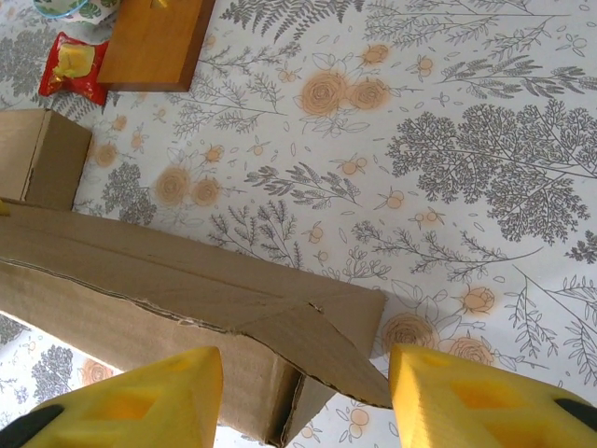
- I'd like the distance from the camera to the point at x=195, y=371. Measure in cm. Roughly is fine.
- Around 8 centimetres.
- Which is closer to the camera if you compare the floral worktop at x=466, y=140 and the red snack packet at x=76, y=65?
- The floral worktop.
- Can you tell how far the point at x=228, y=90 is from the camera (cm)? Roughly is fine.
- Around 37 centimetres.
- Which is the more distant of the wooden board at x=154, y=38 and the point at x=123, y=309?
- The wooden board at x=154, y=38.
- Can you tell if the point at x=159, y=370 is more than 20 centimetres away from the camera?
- No.
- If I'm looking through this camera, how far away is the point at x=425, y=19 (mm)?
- Around 310 millimetres.
